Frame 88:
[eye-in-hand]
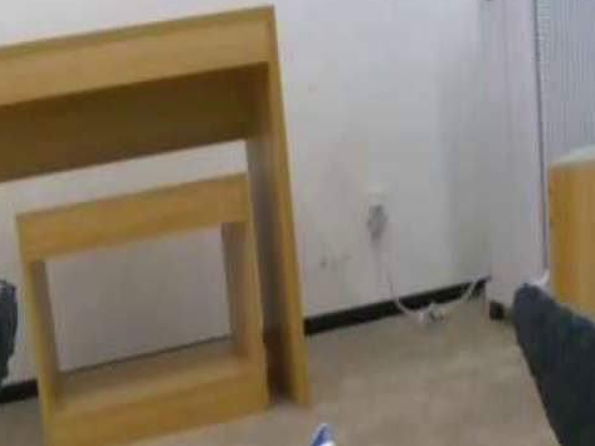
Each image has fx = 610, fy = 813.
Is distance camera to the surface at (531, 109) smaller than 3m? Yes.
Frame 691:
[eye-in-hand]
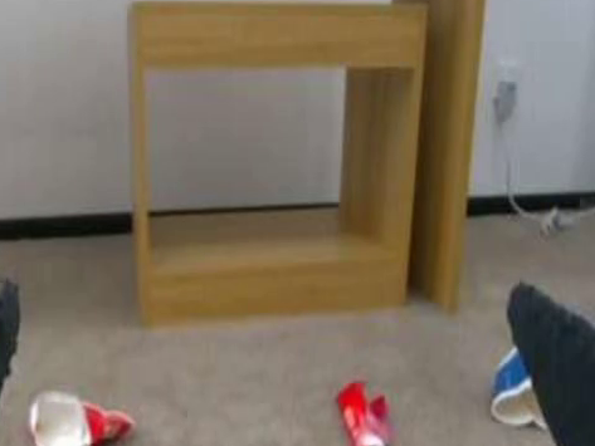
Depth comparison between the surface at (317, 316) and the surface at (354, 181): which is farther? The surface at (354, 181).
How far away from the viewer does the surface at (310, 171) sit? Approximately 1.92m.
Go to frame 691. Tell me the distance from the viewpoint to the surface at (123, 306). Approximately 1.32m.
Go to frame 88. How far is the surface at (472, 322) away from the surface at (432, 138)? Approximately 0.57m.
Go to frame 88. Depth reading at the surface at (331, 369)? Approximately 1.85m.
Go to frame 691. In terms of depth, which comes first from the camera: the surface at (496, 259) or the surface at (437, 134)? The surface at (437, 134).
